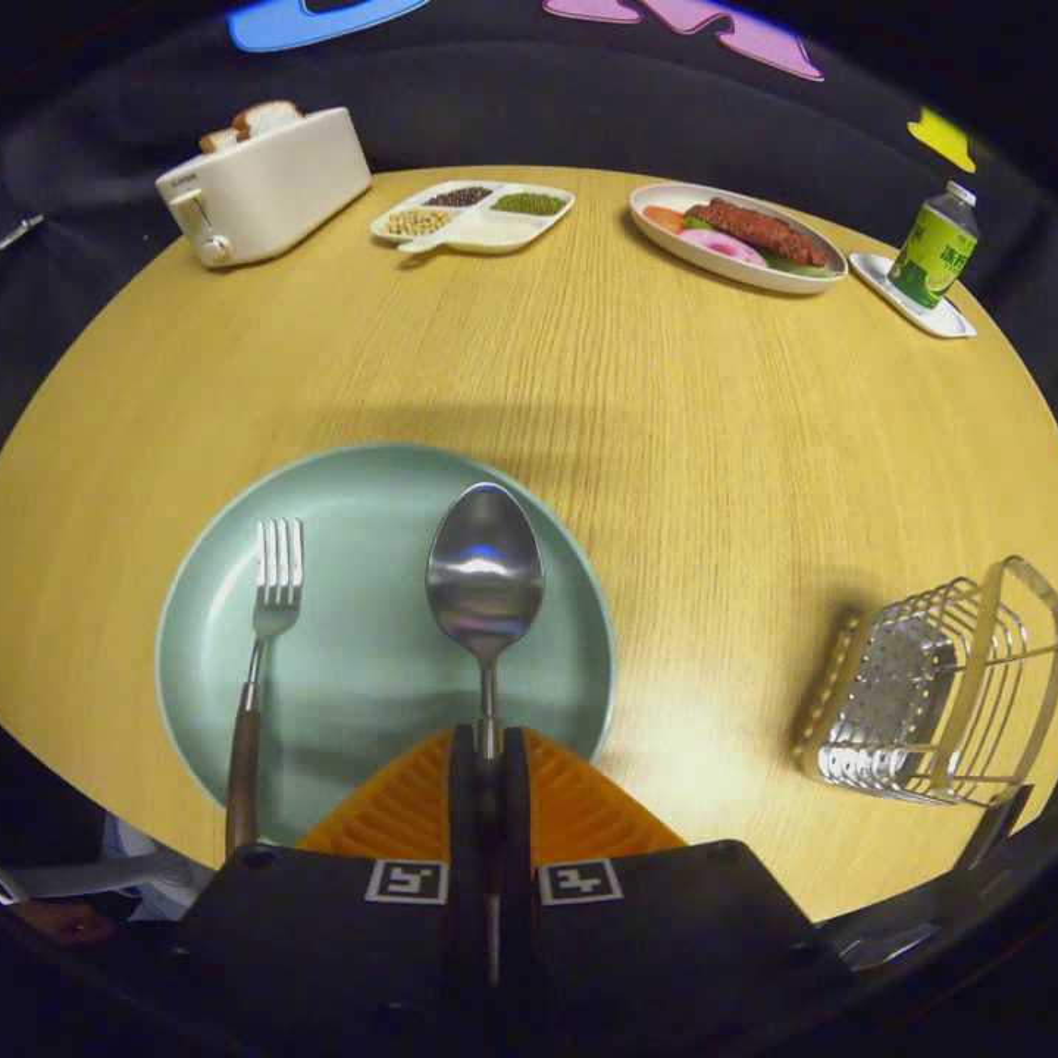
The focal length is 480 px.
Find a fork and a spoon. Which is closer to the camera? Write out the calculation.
Fork: at (278, 575), depth ≈ 21.9 cm
Spoon: at (487, 556), depth ≈ 17.0 cm
Compare the depths: 17.0 < 21.9
Closer to the camera: spoon
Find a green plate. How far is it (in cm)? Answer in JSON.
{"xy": [369, 688], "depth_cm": 20.0}
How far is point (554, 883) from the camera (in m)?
0.06
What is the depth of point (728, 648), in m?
0.20
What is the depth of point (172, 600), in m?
0.19
